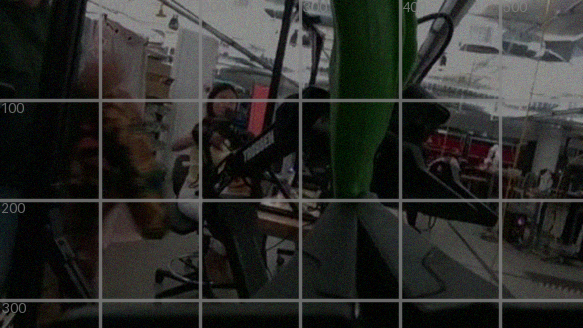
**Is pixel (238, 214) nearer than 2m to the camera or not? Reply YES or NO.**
YES.

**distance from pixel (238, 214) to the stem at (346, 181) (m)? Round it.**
0.6m.

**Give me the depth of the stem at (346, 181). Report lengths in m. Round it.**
0.1m.

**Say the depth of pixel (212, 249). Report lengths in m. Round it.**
2.7m.

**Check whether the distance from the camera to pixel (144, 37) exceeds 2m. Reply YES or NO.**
YES.

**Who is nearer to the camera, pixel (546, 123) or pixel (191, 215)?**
Pixel (191, 215).

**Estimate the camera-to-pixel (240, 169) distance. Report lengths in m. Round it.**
0.7m.

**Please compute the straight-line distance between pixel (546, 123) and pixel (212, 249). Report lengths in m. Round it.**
4.2m.

